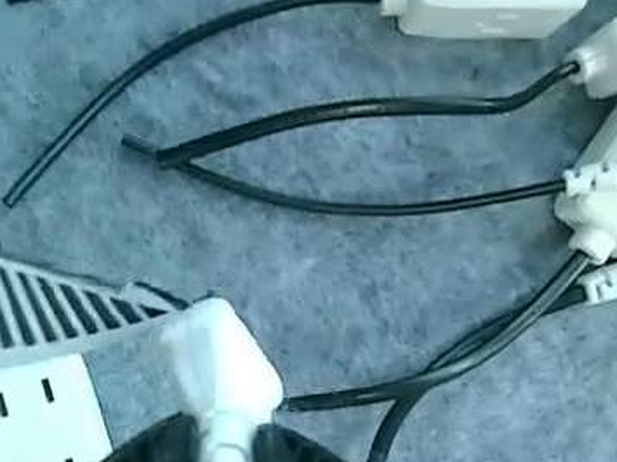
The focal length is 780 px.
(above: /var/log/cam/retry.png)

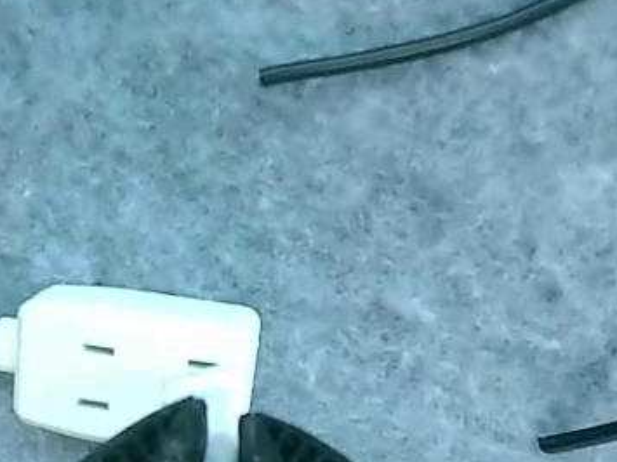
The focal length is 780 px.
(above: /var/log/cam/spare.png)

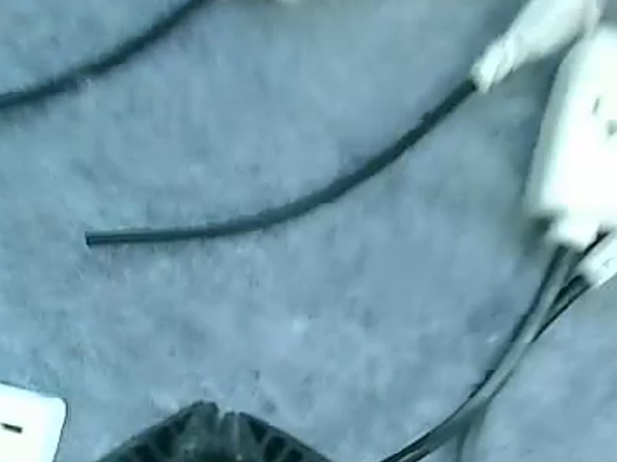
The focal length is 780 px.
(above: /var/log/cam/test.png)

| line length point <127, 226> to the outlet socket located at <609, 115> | 0.139 metres. |
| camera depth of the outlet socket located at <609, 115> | 0.217 metres. |
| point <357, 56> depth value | 0.239 metres. |
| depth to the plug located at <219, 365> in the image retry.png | 0.126 metres. |
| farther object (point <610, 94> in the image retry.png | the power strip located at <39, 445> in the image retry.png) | Point <610, 94> in the image retry.png. |
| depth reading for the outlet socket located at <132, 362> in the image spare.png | 0.155 metres. |
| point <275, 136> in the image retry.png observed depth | 0.232 metres. |
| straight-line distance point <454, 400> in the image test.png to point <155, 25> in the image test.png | 0.142 metres. |
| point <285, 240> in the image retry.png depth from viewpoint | 0.229 metres. |
